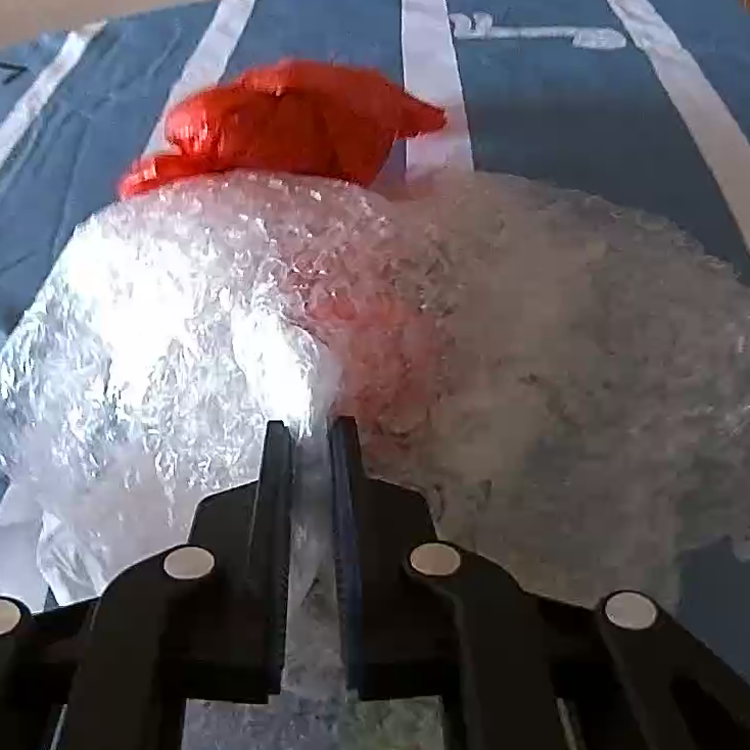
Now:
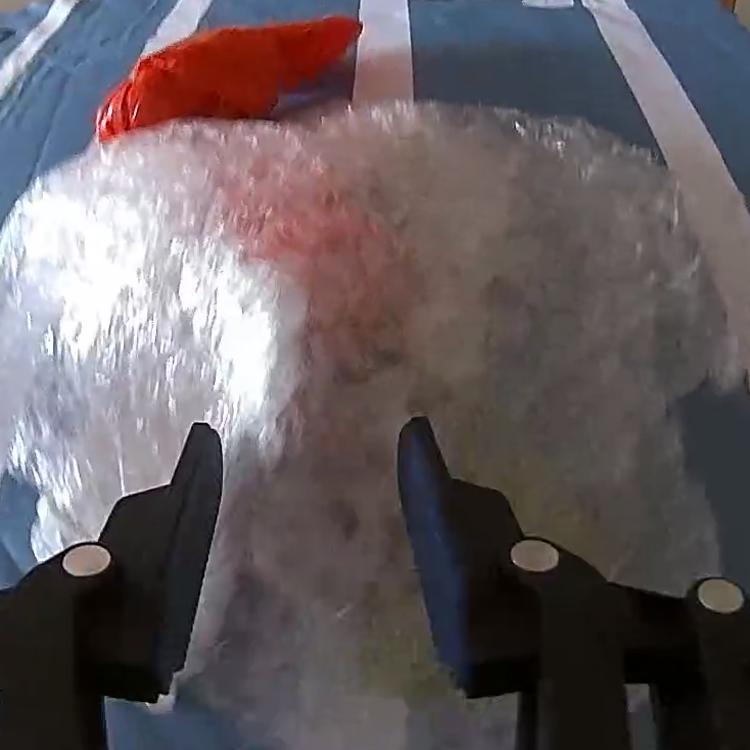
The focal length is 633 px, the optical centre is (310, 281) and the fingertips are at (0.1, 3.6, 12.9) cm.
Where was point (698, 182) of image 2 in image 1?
out of view
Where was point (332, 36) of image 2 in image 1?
[382, 83]
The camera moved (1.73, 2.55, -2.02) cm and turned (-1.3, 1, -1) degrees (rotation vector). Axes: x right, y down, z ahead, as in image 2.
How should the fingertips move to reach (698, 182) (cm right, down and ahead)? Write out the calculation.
Match in image 1: out of view, so can't triangulate
Estimated depth ≈ 21.2 cm
Right of the camera ≈ 15.2 cm
Down from the camera ≈ -3.9 cm
From the fingertips = (right, down, depth) - fingertips = (15.2, -3.9, 21.2) - (0.1, 3.6, 12.9) = (15.1, -7.5, 8.3) cm
Between the fingers? no
